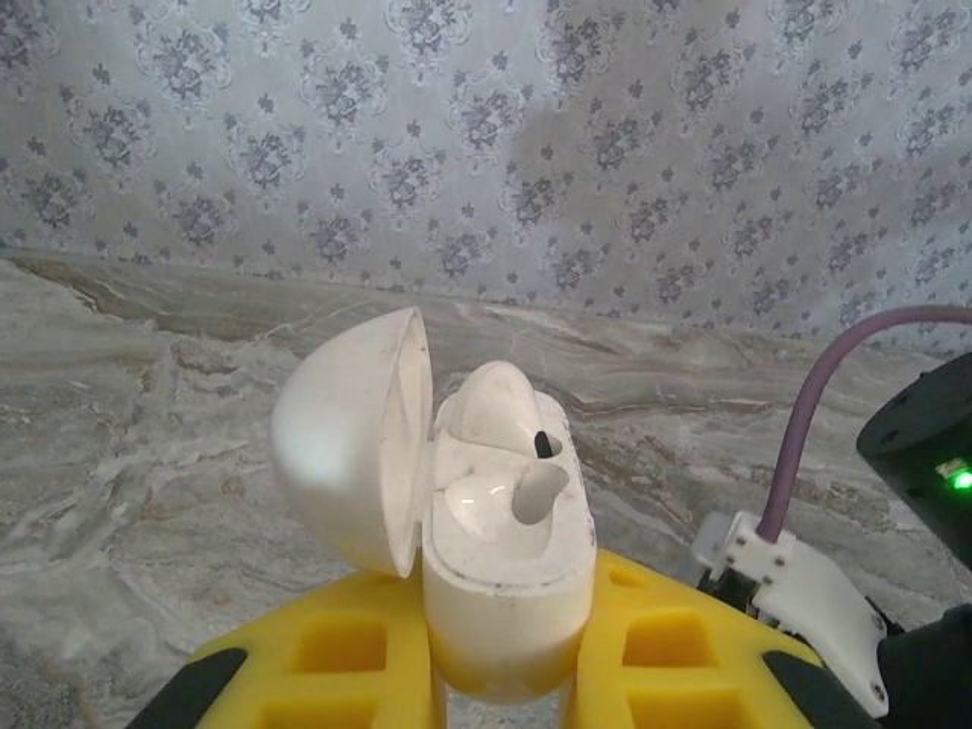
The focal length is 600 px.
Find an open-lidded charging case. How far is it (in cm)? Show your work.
Location: (480, 485)
Endpoints: (323, 344), (581, 629)
Apparent size = √((581 − 323)² + (629 − 344)²) = 384 px
Actual size ≈ 4.8 cm
Distance from the camera = focal length × actual size ÷ apparent size = 600 × 4.8 ÷ 384 = 7.5 cm
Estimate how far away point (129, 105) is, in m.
0.457
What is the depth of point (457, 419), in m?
0.084
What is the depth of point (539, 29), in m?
0.457
